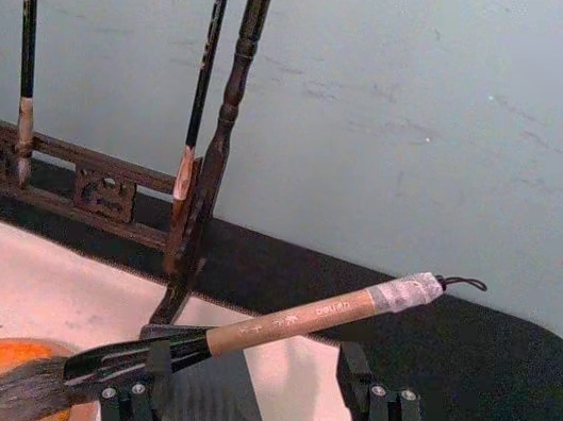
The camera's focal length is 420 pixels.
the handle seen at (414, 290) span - 11.3 cm
